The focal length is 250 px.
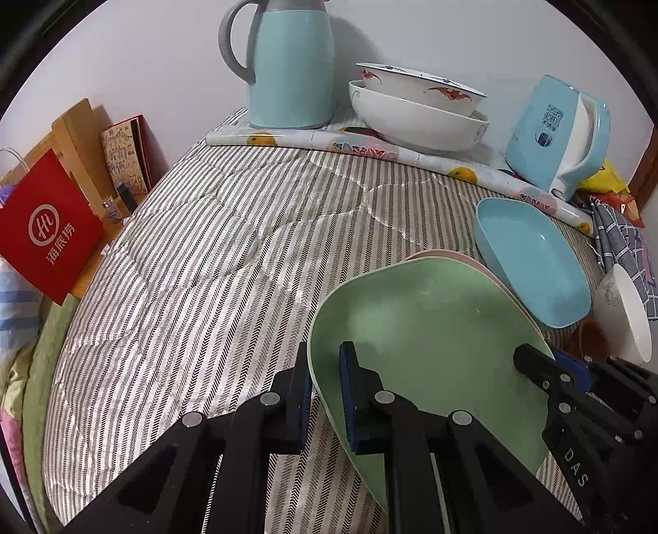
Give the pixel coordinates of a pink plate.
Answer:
(473, 263)

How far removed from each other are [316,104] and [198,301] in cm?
28.9

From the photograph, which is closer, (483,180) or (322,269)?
(322,269)

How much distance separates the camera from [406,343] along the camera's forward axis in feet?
0.49

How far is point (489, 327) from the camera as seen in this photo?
145 mm

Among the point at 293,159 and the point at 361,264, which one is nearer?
the point at 361,264

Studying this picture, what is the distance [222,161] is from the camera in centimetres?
26.1

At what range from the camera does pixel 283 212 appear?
8.41 inches

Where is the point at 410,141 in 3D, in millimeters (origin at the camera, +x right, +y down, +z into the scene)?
(98, -165, 245)

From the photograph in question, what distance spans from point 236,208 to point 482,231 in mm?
219

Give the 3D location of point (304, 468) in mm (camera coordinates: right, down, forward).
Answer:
(-12, 101, 113)

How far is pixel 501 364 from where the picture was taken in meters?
0.13

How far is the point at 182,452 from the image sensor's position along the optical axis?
0.166ft

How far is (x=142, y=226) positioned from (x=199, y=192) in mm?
72

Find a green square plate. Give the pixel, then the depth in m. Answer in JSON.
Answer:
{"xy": [432, 328], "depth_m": 0.154}

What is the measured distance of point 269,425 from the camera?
0.07 meters

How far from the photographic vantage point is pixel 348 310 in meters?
0.15

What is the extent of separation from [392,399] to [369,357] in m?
0.06

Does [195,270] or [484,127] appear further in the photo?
[484,127]
